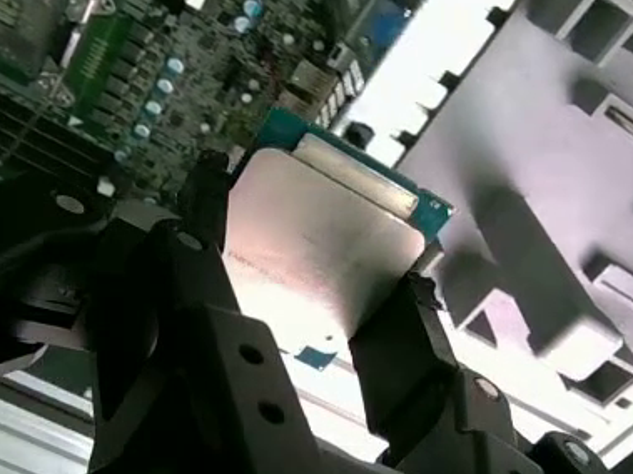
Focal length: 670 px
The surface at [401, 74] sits 21.1 centimeters from the camera.
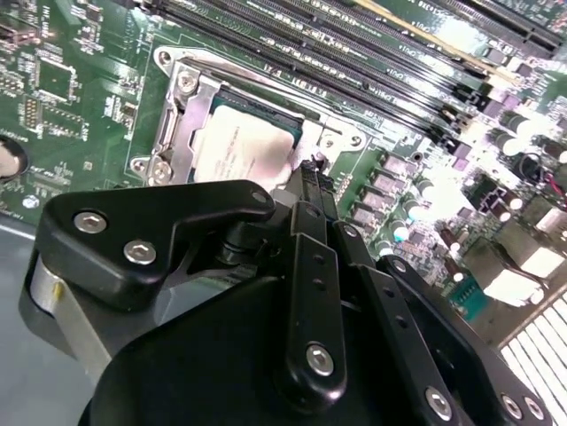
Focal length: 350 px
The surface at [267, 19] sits 14.1 centimeters from the camera.
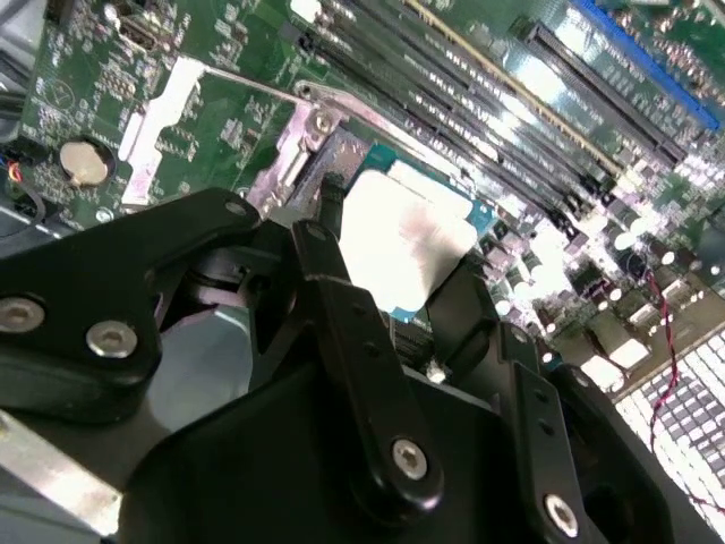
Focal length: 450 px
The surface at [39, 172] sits 20.4 centimeters from the camera.
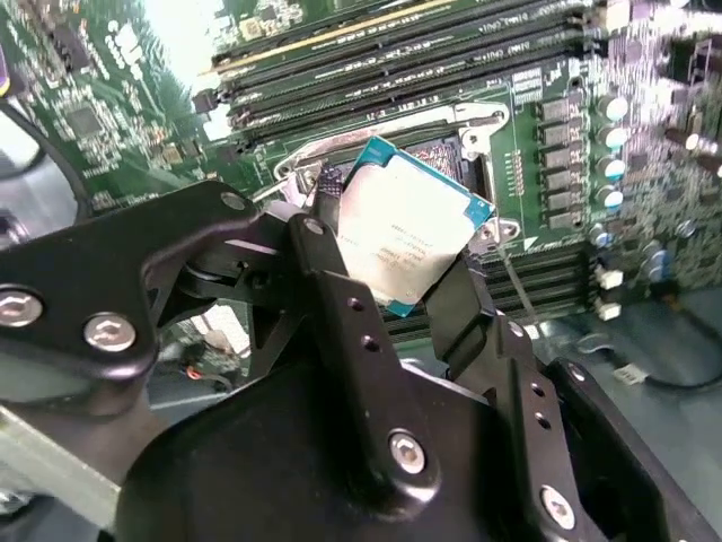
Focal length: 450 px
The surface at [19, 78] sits 17.9 centimeters from the camera.
